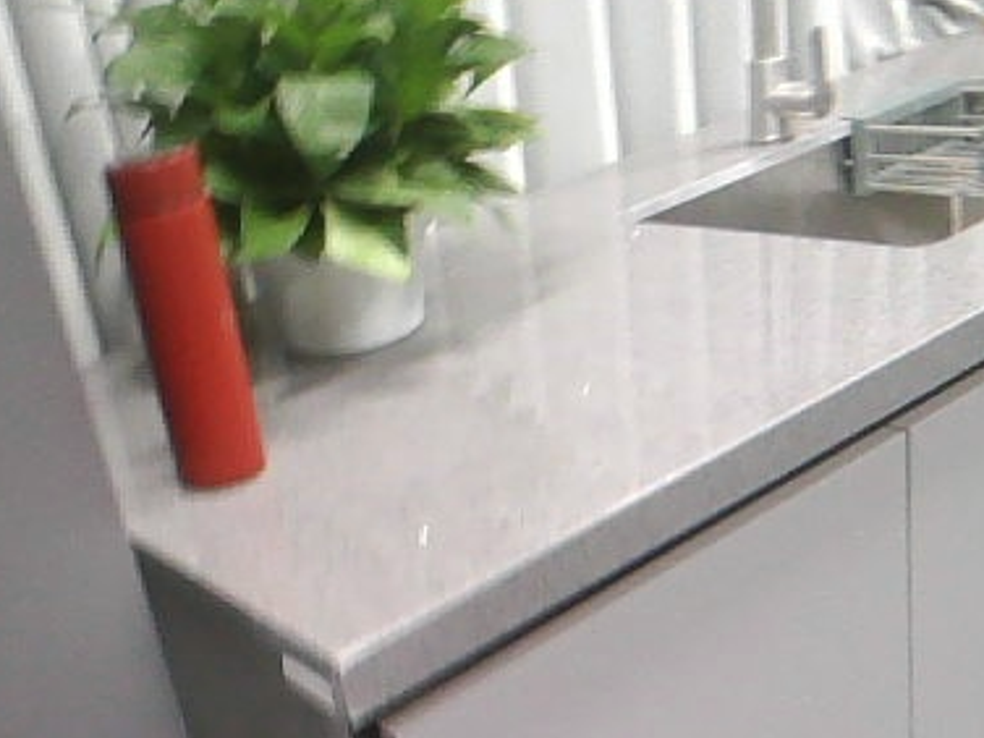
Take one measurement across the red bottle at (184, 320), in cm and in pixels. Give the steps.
Actual size ≈ 6.9 cm
Edge pixels: (143, 330), (234, 309)
Size in the image = √((234 − 143)² + (330 − 309)²) = 93 px
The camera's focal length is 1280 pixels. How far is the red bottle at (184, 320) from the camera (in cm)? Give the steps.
Distance = focal length × actual size / size in the image = 1280 × 6.9 / 93 = 95.0 cm
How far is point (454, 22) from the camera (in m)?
1.037
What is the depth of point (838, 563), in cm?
97.5
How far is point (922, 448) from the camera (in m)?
0.954
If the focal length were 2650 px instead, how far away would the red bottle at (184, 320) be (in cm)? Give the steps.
Distance = focal length × actual size / size in the image = 2650 × 6.9 / 93 = 196.6 cm
